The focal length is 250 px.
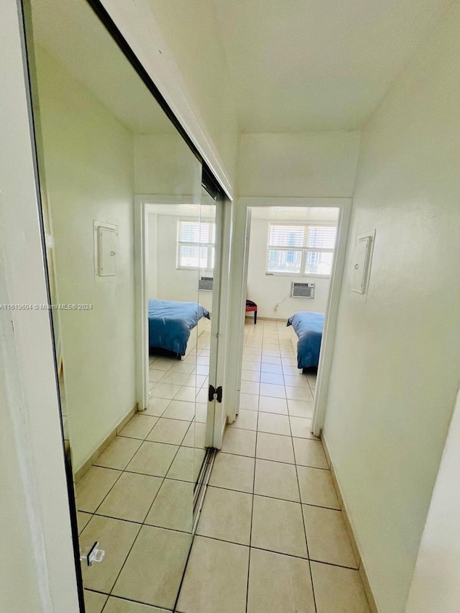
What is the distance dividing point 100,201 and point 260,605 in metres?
1.87

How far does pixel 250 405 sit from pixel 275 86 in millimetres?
2754

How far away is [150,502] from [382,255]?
176 centimetres

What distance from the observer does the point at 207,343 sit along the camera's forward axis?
1.96 meters

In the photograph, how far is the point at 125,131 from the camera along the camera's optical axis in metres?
0.84

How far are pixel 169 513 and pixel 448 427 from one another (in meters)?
1.28

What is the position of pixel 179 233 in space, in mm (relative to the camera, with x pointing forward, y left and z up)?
(1414, 290, 420)

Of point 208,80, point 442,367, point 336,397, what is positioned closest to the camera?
point 442,367

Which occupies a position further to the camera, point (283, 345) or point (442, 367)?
point (283, 345)

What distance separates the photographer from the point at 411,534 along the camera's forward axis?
0.91 metres

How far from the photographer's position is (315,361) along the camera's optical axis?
11.2 feet

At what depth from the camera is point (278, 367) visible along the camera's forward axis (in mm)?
3794

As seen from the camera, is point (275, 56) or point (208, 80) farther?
point (275, 56)

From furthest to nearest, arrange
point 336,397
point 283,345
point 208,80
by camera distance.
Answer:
point 283,345 → point 336,397 → point 208,80

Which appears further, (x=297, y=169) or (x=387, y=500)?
(x=297, y=169)

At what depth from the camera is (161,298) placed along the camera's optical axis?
1.39m

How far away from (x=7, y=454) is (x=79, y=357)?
41 centimetres

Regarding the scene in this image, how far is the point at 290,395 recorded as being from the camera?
299 centimetres

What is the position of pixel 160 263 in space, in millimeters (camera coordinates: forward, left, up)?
(1293, 364, 224)

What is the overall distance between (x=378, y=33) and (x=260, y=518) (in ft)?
8.77

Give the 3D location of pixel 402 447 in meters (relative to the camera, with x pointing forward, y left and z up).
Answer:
(1.04, -0.73, -0.60)

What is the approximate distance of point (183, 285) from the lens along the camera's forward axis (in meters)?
1.57

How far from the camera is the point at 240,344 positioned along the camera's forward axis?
2.31m
